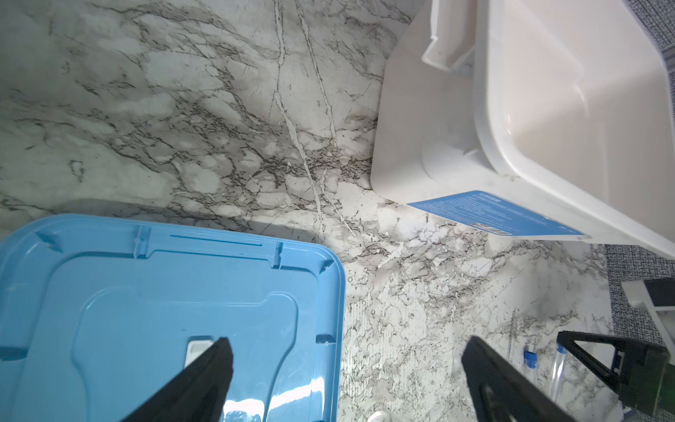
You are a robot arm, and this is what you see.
Distance from the claw tips to the blue lid at pixel column 116, row 292 is estimated at 7.5 inches.
